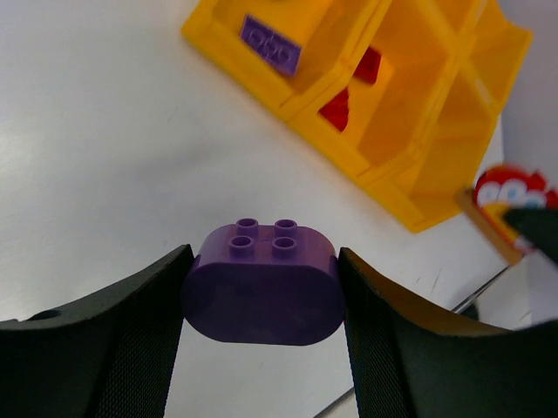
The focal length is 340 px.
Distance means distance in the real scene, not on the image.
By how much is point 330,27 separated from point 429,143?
0.237 meters

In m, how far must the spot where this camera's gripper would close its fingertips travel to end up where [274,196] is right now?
0.215

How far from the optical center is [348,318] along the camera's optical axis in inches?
4.83

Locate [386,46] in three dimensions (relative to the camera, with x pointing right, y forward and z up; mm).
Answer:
(131, 407, 198)

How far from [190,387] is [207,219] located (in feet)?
0.550

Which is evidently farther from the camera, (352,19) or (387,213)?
(387,213)

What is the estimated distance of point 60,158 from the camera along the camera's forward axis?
10.12 inches

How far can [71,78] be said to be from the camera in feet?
0.839

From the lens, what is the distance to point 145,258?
29.8 cm

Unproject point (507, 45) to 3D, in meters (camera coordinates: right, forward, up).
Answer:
(0.321, 0.471, 0.232)

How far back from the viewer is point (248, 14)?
0.974 ft

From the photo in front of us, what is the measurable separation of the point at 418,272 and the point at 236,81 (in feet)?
1.238

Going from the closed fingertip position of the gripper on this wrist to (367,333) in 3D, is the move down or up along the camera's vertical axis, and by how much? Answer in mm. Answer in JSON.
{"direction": "down", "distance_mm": 17}

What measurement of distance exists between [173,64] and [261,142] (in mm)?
107

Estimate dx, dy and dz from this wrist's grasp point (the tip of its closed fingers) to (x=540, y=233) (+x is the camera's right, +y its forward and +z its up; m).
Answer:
(0.177, 0.070, 0.003)

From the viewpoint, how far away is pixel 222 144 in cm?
32.5

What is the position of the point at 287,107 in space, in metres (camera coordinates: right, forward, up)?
(0.009, 0.313, 0.095)

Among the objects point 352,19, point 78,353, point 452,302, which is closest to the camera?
point 78,353

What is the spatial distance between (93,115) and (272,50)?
0.165m

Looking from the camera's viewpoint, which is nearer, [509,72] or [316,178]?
[316,178]

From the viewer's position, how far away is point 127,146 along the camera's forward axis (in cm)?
28.1

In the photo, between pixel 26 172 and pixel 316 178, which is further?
pixel 316 178

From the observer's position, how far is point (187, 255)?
0.456ft

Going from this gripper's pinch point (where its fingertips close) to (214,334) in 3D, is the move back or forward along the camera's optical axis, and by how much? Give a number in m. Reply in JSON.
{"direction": "back", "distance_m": 0.026}

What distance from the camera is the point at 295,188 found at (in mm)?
374

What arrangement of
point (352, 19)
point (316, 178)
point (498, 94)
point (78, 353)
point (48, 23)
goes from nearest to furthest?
point (78, 353) → point (48, 23) → point (352, 19) → point (316, 178) → point (498, 94)

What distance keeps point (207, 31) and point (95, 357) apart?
262mm
